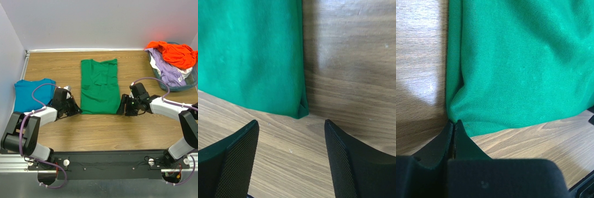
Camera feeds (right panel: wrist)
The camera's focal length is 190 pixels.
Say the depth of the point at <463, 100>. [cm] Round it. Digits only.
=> 14
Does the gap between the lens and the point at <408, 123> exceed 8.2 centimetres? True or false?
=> True
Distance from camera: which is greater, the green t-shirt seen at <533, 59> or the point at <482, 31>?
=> green t-shirt seen at <533, 59>
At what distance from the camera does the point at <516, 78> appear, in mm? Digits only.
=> 179
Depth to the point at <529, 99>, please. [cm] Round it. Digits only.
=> 20
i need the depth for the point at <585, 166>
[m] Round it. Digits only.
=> 0.45
